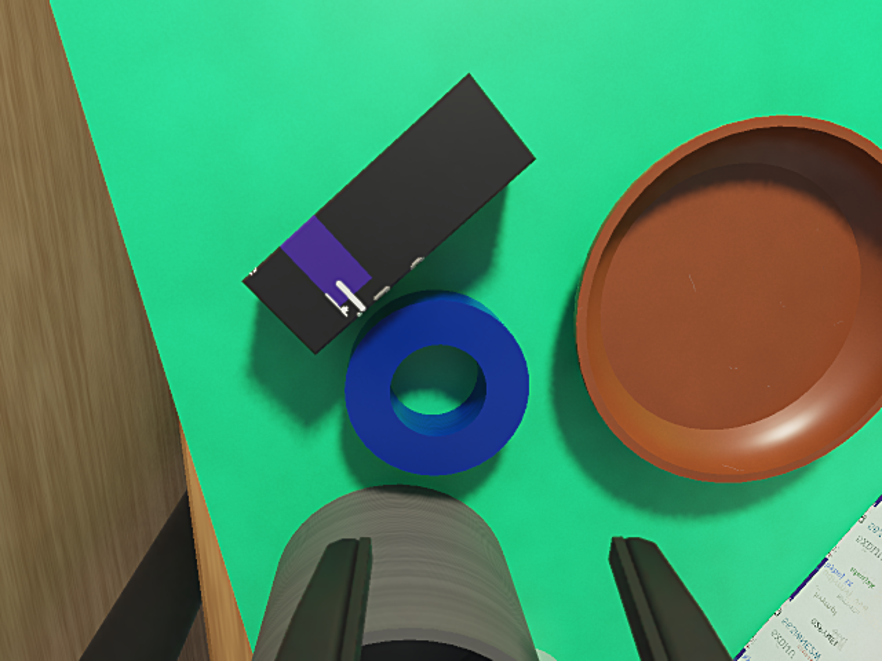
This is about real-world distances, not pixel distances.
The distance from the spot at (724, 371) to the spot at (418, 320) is 4.6 inches.
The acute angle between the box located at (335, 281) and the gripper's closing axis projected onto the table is 41 deg.
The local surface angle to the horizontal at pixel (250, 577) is 0 deg.
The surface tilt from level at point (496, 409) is 0 deg.
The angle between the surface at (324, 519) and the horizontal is 90 deg.
